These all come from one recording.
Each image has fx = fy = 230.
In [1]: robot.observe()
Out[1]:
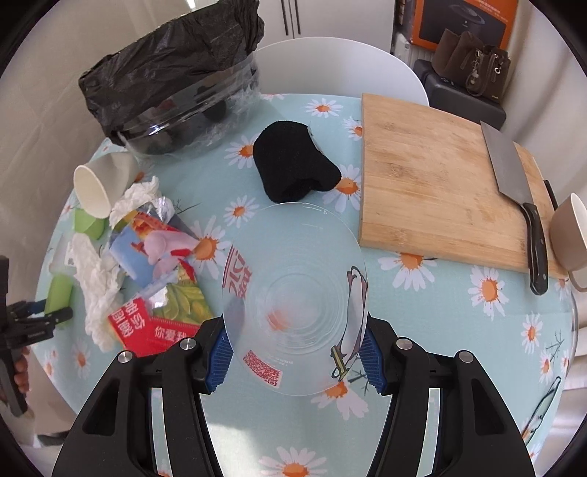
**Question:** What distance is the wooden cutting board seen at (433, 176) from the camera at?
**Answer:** Around 20.6 cm

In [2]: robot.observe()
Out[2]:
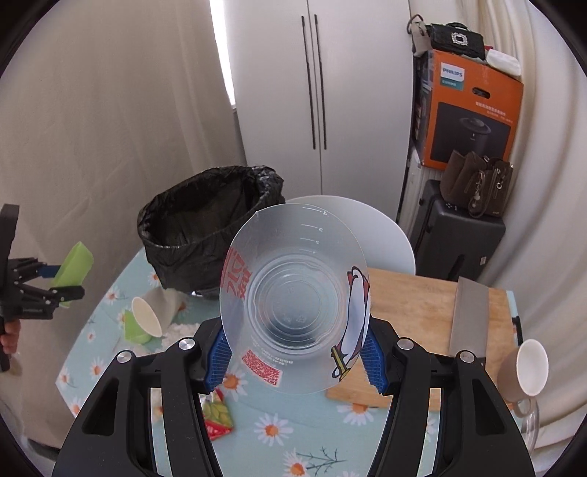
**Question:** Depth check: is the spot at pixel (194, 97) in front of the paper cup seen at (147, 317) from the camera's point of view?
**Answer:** No

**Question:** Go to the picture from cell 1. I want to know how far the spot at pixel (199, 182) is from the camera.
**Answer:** Around 25.5 cm

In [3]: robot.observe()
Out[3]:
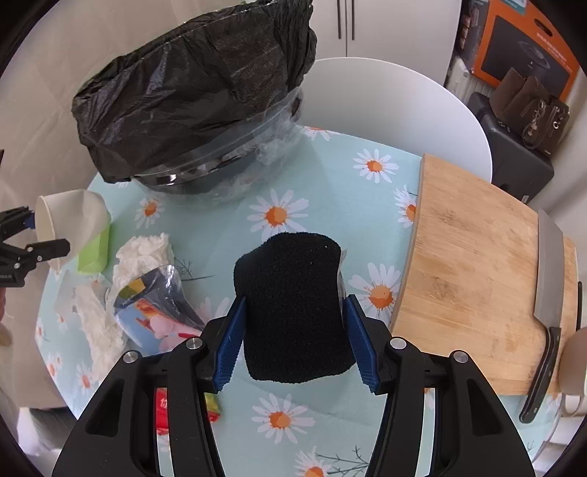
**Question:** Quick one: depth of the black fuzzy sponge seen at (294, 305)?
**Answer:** Around 11.4 cm

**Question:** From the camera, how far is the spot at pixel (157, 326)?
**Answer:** Around 17.4 cm

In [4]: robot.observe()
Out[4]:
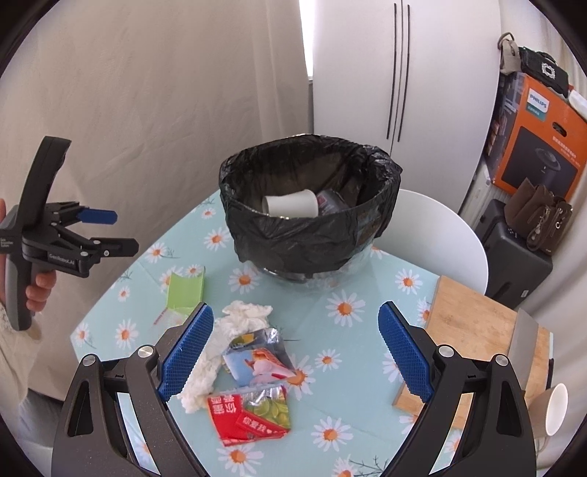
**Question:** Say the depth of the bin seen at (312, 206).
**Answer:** Around 40.3 cm

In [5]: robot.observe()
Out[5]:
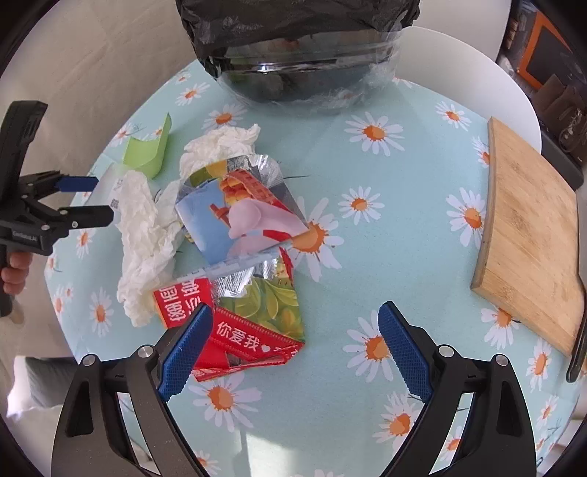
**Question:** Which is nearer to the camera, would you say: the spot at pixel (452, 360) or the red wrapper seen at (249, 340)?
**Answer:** The spot at pixel (452, 360)

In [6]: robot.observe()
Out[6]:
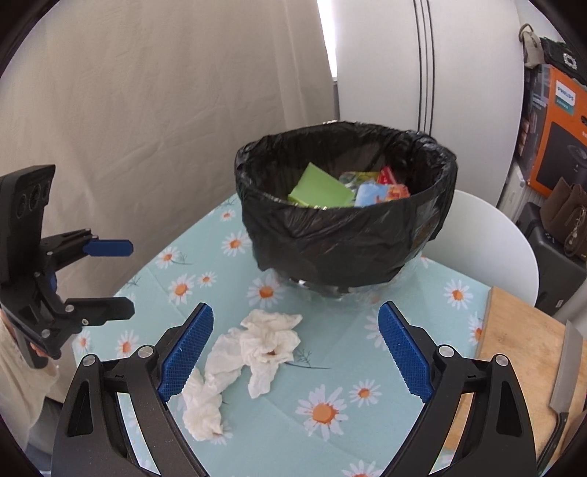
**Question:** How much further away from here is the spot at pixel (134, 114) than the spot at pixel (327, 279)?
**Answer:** Around 22.6 cm

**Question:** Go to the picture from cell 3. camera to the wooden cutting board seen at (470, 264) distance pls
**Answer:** Around 17.3 cm

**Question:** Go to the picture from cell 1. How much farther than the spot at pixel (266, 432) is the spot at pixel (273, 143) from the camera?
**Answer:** Around 5.6 cm

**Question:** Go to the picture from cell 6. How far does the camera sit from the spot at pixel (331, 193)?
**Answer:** Around 30.4 cm

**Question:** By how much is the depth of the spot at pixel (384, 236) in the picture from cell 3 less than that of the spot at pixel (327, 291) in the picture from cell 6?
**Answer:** 5.7 cm

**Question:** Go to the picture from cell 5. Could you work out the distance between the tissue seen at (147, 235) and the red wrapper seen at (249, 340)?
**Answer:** Around 11.7 cm

